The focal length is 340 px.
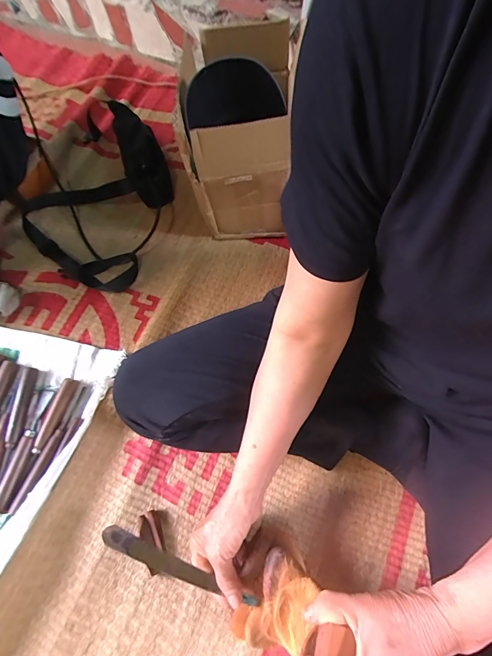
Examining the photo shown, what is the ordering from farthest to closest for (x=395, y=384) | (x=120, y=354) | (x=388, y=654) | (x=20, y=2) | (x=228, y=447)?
1. (x=20, y=2)
2. (x=120, y=354)
3. (x=228, y=447)
4. (x=395, y=384)
5. (x=388, y=654)

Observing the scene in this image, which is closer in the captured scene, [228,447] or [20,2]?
[228,447]

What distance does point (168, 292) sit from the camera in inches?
23.85

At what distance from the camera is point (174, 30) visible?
759mm

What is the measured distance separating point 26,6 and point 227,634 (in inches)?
48.06

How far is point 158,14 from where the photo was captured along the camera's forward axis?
0.71 meters

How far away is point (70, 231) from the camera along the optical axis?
647mm

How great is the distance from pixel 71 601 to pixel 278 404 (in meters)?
0.37

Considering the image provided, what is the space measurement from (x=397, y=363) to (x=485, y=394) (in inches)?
3.24

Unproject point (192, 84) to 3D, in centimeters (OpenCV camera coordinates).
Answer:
(-7.1, -32.6, 46.2)

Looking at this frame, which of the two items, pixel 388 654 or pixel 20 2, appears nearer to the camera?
pixel 388 654

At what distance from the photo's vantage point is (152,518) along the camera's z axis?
0.47 metres

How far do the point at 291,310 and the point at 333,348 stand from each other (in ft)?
0.23

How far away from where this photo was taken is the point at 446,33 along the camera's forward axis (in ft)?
0.47

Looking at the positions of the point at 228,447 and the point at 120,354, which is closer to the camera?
the point at 228,447

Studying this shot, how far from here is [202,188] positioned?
0.53 meters

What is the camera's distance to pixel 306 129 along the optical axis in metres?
0.20

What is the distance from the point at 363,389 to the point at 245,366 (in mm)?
151

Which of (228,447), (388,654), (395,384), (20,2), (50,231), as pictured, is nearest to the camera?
(388,654)

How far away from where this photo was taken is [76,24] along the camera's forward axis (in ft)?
2.58

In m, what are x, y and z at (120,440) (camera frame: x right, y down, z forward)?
(-0.189, 0.169, 0.520)

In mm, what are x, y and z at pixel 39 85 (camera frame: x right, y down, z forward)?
(-447, -526, 748)

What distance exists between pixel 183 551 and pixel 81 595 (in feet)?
0.44
